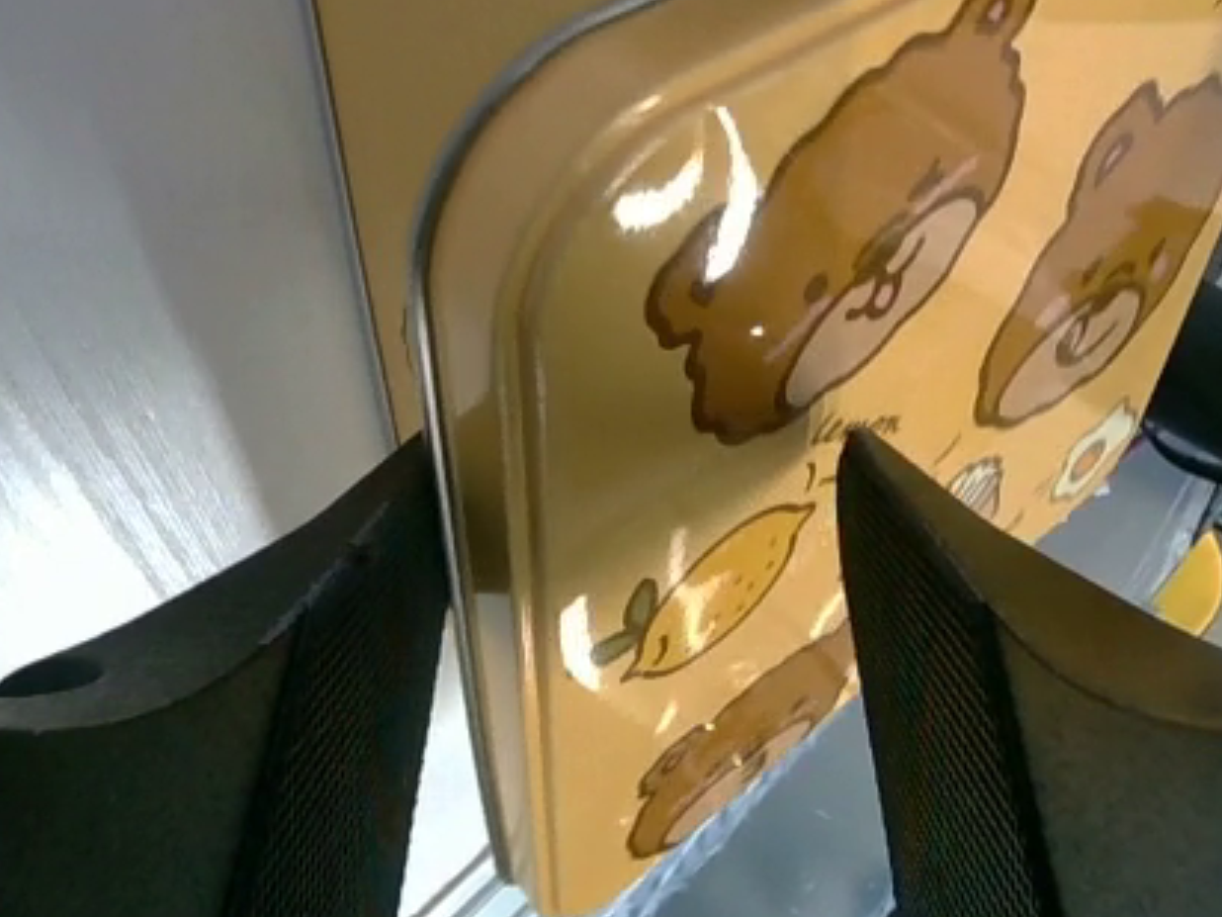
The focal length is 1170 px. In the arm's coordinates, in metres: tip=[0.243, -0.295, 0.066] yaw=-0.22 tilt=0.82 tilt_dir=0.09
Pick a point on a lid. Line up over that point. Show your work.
Lid: pixel (894, 170)
Where the gripper would land: (644, 445)
Gap right in the picture ≈ 0.018 m
Gap up in the picture ≈ 0.041 m
Picture right, in the arm's axes = (cos(yaw), sin(yaw)) = (cos(-0.22), sin(-0.22)) = (0.976, -0.218)
Picture up, in the arm's axes = (-sin(yaw), cos(yaw)) = (0.218, 0.976)
Move = gap right × picture right + gap up × picture up = 0.018 × (0.976, -0.218) + 0.041 × (0.218, 0.976) = (0.027, 0.036) m
Target = tip + move = (0.243, -0.295) + (0.027, 0.036) = (0.270, -0.259) m
Distance to move = √(0.027² + 0.036²) = 0.045 m
Lined up already (within 0.02 m)? 0.045 ≥ 0.02, so no
